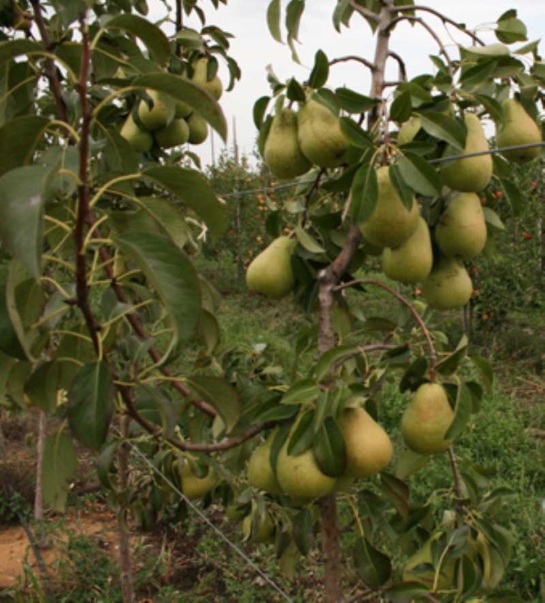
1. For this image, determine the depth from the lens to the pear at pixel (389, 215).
113.6 centimeters
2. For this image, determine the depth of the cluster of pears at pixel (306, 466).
115.0 centimeters
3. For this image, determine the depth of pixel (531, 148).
122.9 centimeters
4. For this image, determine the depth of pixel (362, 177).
110.4 centimeters
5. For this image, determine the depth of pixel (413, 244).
119.5 centimeters
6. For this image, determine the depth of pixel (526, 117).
121.0 centimeters
